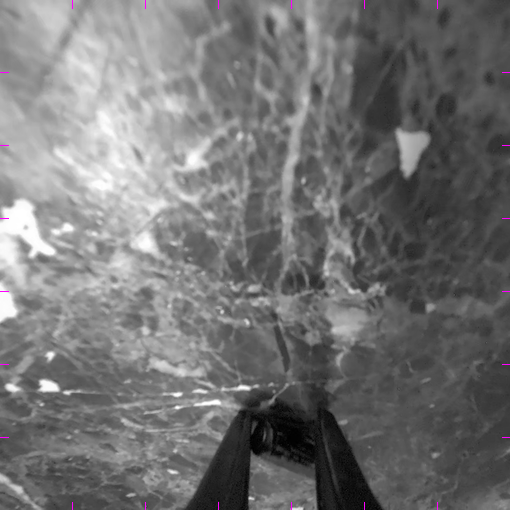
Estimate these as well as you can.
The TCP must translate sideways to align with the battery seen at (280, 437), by 1 mm to the right.
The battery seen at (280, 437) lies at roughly 100 mm from the camera.
